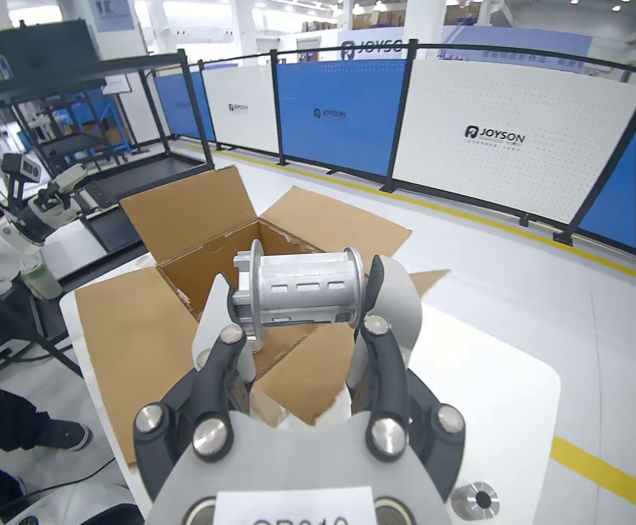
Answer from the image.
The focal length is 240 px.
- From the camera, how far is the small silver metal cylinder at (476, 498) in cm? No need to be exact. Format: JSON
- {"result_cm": 26}
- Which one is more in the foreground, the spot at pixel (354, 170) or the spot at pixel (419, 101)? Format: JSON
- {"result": "spot at pixel (419, 101)"}
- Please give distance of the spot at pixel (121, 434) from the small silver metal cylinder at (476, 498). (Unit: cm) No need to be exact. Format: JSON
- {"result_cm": 39}
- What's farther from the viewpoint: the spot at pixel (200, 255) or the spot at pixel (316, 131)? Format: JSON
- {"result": "spot at pixel (316, 131)"}
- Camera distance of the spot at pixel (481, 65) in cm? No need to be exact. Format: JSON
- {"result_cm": 152}
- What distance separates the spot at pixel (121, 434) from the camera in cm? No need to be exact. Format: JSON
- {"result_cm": 21}
